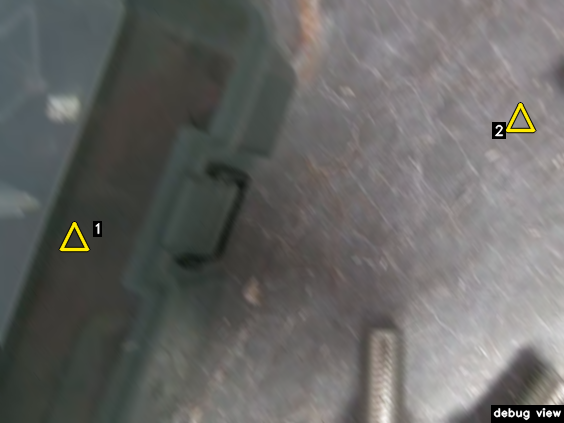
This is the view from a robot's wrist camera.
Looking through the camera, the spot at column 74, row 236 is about 18.0cm away.
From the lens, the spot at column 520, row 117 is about 13.6cm away.
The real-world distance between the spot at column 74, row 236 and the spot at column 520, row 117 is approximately 16.2cm.
